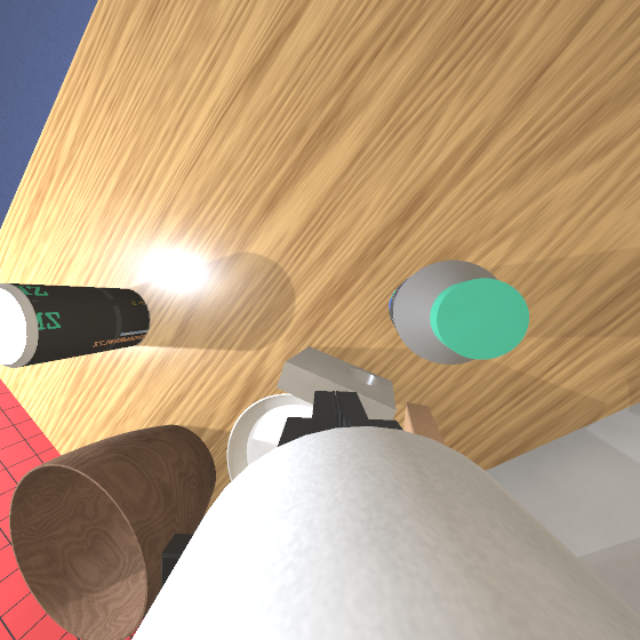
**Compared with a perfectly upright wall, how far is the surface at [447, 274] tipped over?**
28 deg.

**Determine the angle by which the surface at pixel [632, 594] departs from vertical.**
90 deg.

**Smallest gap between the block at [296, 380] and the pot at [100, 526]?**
144 mm.

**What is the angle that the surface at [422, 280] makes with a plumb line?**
28 deg.

